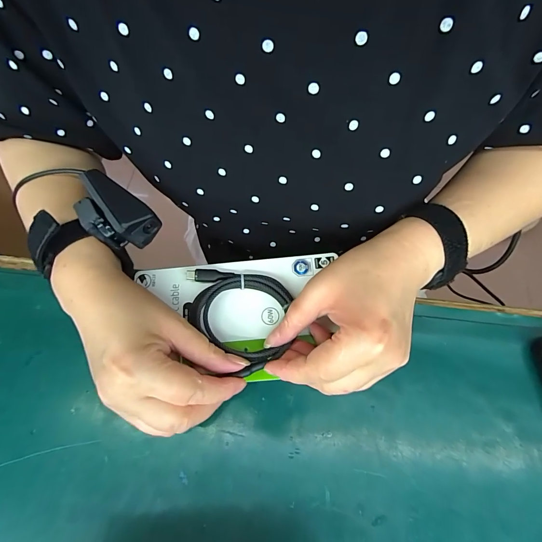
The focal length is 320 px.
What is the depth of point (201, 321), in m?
0.24
